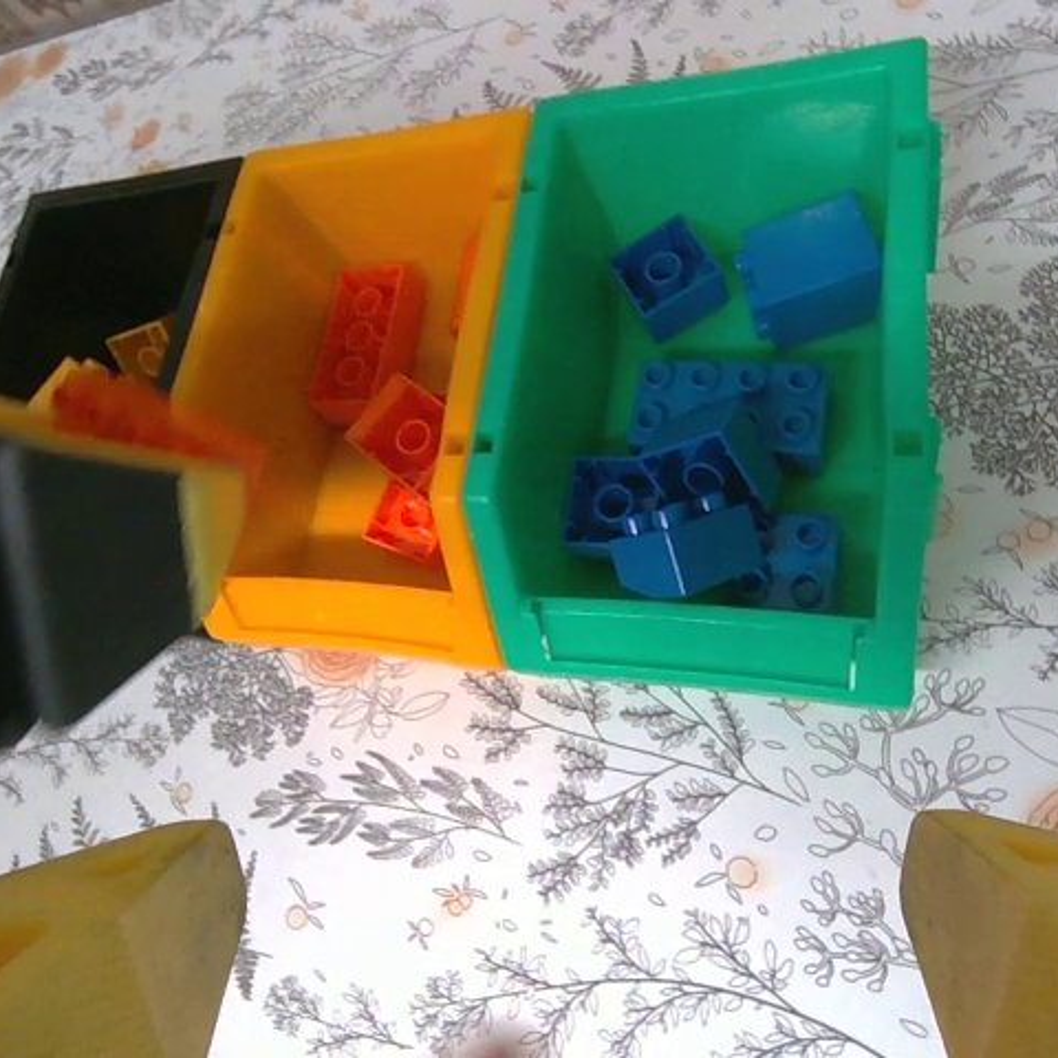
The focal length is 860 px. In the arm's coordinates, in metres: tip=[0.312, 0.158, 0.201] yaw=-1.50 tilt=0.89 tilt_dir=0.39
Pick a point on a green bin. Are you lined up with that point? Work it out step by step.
Green bin: pixel (732, 640)
Where the gripper would land, going straight down: (798, 865)
Gap right in the picture ≈ -0.005 m
Gap up in the picture ≈ 0.059 m
Picture right, in the arm's axes = (cos(yaw), sin(yaw)) = (cos(-1.50), sin(-1.50)) = (0.071, -0.997)
Picture up, in the arm's axes = (-sin(yaw), cos(yaw)) = (0.997, 0.071)
Move = gap right × picture right + gap up × picture up = -0.005 × (0.071, -0.997) + 0.059 × (0.997, 0.071) = (0.058, 0.009) m
Target = tip + move = (0.312, 0.158) + (0.058, 0.009) = (0.370, 0.167) m
Length of the move = √(0.058² + 0.009²) = 0.059 m
Lined up (within 0.02 m)? 0.059 ≥ 0.02, so no
